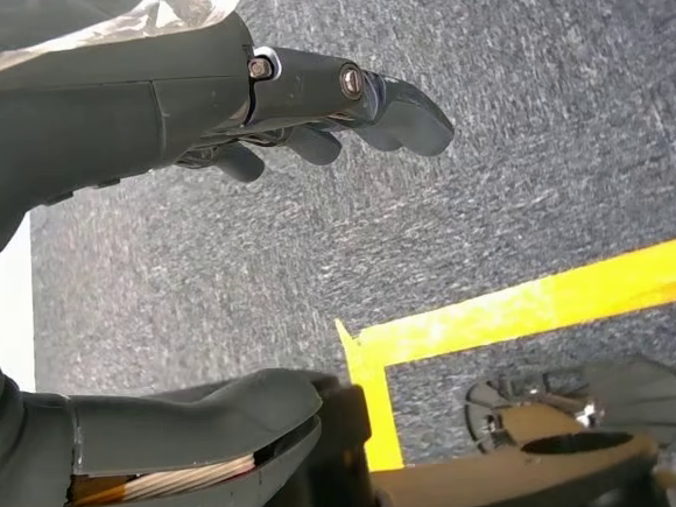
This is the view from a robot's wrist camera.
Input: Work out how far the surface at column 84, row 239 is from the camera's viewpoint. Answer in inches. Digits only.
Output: 45.9
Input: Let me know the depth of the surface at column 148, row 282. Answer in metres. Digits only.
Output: 1.006
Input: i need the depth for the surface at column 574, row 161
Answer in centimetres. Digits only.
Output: 57.4
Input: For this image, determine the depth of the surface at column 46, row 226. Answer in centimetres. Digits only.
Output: 128.3
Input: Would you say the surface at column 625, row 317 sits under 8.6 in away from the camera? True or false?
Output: false
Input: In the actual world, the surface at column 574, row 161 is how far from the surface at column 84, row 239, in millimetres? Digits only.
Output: 1054
